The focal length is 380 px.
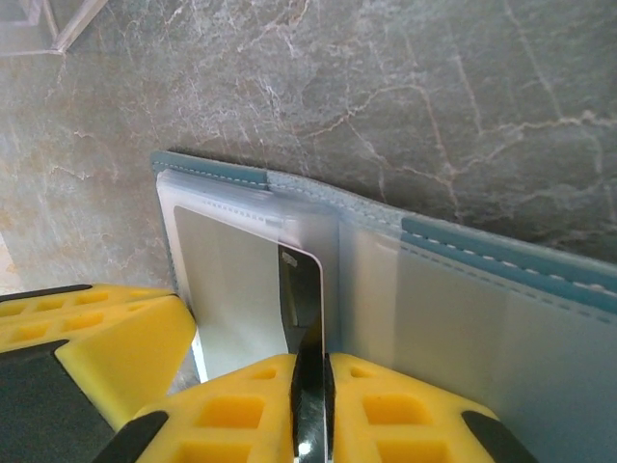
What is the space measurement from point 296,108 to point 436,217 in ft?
0.13

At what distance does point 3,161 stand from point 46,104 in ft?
0.55

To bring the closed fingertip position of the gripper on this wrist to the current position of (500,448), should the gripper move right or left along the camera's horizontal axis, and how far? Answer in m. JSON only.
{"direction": "right", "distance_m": 0.027}

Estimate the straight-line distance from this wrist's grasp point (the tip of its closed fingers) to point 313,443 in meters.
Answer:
0.02

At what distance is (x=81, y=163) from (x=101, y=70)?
66 mm

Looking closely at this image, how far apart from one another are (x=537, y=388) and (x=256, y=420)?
0.05m

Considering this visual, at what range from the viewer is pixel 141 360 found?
105 millimetres

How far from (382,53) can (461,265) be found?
0.133 ft

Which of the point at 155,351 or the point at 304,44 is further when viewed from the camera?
the point at 155,351

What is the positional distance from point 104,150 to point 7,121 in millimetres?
156

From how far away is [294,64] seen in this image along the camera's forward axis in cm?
8.2

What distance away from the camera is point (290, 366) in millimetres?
81

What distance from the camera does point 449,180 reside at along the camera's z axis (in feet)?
0.22

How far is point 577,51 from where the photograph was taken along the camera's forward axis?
0.166 feet

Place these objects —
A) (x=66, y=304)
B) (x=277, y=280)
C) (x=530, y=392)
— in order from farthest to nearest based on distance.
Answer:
(x=66, y=304) → (x=277, y=280) → (x=530, y=392)

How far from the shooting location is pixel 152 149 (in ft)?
0.45

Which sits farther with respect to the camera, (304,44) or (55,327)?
(55,327)

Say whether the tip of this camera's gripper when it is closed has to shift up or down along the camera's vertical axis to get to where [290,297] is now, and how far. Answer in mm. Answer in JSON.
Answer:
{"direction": "up", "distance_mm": 20}

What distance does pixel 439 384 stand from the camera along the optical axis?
0.07 meters

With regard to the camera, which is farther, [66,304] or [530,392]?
[66,304]

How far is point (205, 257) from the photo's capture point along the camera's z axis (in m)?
0.11

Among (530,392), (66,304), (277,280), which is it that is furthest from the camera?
(66,304)

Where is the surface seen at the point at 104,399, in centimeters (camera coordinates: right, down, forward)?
(-5.2, 4.3, 9.4)

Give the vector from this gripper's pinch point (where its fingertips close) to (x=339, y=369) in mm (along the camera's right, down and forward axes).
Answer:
(5, -6, -15)

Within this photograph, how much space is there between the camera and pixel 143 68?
0.403 ft

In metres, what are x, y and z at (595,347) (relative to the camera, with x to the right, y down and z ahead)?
(0.041, 0.017, 0.054)

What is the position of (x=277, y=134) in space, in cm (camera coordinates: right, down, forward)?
(-0.9, -2.3, 9.3)
